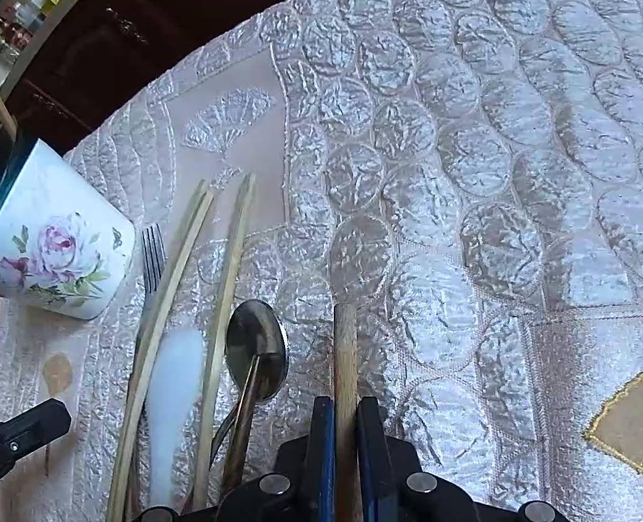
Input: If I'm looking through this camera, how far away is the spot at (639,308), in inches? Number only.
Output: 3.5
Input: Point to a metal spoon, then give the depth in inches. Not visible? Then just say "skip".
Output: (256,343), 6.1 inches
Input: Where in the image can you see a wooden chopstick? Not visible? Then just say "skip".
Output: (347,356)
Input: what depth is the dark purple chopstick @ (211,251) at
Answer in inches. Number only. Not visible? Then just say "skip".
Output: skip
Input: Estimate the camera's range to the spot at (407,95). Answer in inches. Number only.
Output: 7.1
